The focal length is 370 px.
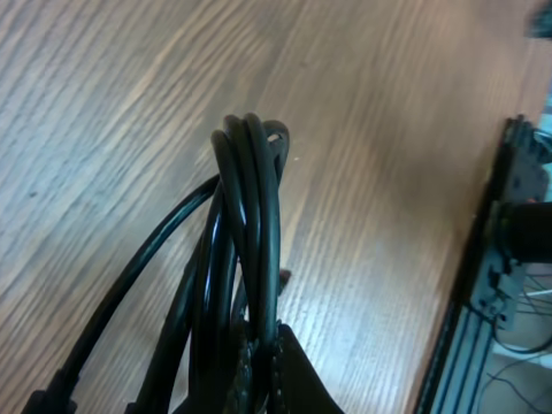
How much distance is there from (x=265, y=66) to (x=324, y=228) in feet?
0.503

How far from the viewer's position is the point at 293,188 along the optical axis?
33.0cm

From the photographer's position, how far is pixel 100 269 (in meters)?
0.256

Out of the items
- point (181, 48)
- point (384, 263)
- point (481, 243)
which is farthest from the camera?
point (481, 243)

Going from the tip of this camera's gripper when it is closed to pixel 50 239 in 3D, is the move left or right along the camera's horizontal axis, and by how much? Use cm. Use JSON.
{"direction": "left", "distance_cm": 14.7}

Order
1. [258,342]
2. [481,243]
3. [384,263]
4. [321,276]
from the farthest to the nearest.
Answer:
[481,243] > [384,263] > [321,276] > [258,342]

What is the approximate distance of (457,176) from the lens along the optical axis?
16.70 inches

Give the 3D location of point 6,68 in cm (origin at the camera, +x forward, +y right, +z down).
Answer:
(24.2, -17.9, -9.2)

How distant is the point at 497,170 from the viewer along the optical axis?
0.443 metres

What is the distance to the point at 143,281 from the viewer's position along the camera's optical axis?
0.879ft

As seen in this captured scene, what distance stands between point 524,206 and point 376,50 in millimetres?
221

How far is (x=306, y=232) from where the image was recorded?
0.332m

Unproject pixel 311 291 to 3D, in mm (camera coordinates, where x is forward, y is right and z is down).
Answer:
(329, 31, 74)

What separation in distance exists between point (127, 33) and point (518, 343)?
5.820 ft

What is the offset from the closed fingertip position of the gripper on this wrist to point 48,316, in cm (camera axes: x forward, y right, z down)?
(14.5, -14.6, 3.8)

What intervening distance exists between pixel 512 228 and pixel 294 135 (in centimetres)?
24.4

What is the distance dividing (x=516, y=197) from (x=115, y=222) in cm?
42.2

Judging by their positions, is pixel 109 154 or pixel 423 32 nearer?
pixel 109 154

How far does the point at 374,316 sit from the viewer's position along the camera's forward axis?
0.356 m

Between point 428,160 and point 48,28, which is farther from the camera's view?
point 428,160

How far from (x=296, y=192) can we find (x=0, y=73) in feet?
0.760

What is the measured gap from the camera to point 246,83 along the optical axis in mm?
319

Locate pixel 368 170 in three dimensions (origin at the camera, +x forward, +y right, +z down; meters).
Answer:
(0.369, 0.090, -0.035)

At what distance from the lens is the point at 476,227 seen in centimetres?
42.2

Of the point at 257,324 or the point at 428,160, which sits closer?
the point at 257,324

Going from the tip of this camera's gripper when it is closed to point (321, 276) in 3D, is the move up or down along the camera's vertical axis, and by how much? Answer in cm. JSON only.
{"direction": "down", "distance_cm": 2.8}

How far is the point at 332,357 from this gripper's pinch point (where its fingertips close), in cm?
26.3
